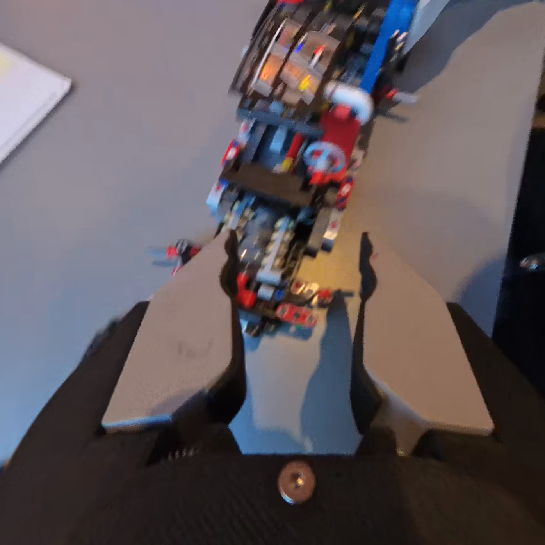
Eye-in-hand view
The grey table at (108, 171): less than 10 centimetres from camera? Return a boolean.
False
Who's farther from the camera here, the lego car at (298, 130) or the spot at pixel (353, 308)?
The spot at pixel (353, 308)
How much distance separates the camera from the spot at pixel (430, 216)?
Roughly 21.5 centimetres
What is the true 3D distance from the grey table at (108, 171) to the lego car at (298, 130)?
Roughly 14.9 centimetres
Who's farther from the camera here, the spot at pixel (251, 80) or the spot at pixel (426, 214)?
The spot at pixel (426, 214)
